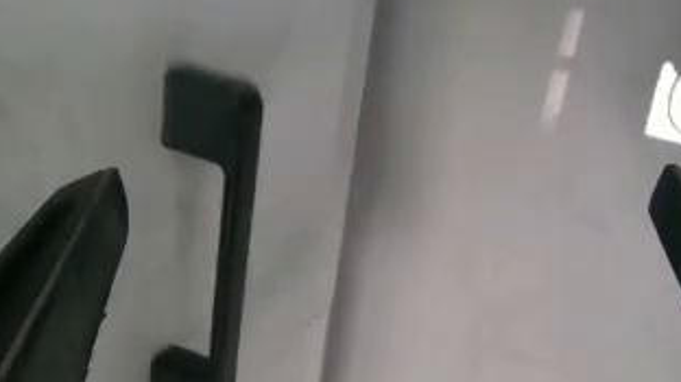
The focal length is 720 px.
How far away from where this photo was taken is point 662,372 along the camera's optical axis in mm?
535

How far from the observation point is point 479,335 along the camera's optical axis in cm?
59.2

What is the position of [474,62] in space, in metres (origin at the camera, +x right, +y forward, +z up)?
(0.102, 0.548, 0.097)

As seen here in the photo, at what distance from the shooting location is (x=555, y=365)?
57.0 cm

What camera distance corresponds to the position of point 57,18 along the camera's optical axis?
0.188 m

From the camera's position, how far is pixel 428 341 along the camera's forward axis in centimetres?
61.2

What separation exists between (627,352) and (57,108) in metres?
0.483

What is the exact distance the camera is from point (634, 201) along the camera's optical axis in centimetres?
51.7

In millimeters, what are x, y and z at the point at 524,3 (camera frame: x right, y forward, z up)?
(133, 522, 135)

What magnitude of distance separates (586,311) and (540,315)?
0.118 ft

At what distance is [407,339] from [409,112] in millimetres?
199

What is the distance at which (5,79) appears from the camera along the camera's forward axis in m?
0.175

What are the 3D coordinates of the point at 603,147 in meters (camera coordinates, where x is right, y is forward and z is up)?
(0.192, 0.520, 0.031)

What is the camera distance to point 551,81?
527 millimetres

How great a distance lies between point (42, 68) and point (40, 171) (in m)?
0.027

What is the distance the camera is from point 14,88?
179 millimetres

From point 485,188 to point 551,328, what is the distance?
0.124 meters

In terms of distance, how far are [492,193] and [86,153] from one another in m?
0.406
